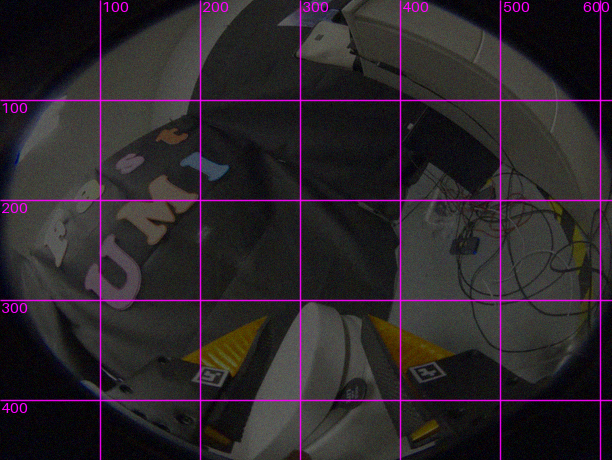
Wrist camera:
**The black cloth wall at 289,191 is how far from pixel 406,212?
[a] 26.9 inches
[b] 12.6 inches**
a

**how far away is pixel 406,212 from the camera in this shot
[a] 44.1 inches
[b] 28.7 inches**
a

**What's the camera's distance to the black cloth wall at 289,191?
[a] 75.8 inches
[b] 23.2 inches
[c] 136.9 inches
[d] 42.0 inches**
d

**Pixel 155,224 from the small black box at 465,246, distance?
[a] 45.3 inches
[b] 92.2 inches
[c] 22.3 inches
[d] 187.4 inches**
a

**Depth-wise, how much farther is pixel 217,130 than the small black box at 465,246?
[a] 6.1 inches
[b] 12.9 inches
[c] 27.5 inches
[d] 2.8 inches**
c

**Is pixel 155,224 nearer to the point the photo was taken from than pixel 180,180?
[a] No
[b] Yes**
b

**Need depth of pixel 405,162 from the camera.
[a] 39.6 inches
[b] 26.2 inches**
a

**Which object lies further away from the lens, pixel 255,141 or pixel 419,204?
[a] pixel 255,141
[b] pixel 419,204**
a

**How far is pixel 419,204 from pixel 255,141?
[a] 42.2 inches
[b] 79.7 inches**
a

